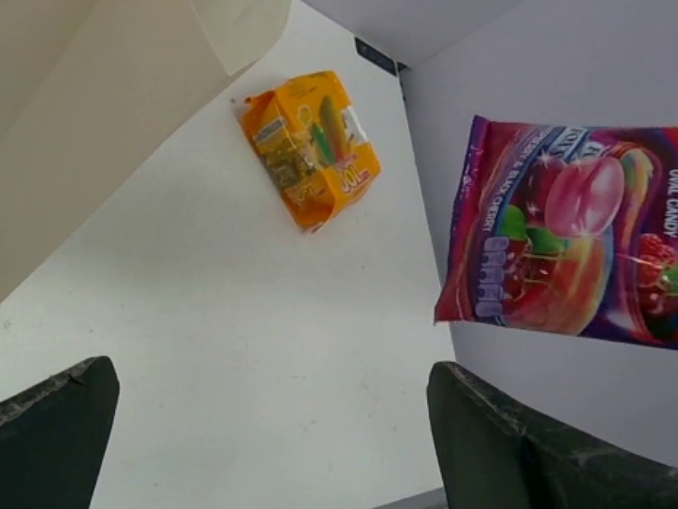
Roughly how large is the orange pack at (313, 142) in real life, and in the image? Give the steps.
True span ≈ 15.3 cm
Endpoints: (280, 86), (349, 204)
Span in the image = √((349 − 280)² + (204 − 86)²) = 137 px
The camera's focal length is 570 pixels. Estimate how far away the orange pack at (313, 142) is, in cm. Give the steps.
Depth = focal length × true span / span in the image = 570 × 15.3 / 137 = 63.7 cm
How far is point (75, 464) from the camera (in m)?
0.125
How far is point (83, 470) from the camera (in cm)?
13.0
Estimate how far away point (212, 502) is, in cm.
51.4
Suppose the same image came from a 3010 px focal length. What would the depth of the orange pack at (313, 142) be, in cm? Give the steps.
Depth = focal length × true span / span in the image = 3010 × 15.3 / 137 = 336.2 cm
